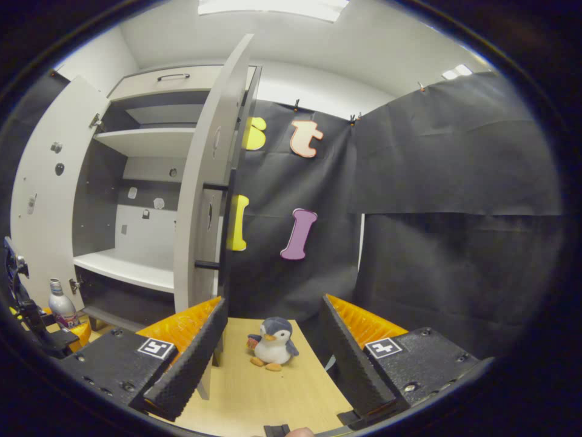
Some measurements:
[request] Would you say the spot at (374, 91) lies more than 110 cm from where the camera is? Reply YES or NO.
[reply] YES.
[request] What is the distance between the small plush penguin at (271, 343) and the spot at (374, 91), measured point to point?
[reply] I get 274.4 cm.
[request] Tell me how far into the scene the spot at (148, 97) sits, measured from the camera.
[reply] Looks like 38.9 cm.
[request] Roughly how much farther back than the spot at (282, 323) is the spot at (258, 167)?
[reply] It's 48.1 cm farther away.
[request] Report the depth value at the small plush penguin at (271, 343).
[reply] Close to 48.2 cm.
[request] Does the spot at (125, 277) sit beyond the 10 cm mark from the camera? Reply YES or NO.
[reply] YES.
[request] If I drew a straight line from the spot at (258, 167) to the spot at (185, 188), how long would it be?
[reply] About 86.8 cm apart.
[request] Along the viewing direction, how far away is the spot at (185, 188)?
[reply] Looks like 15.2 cm.
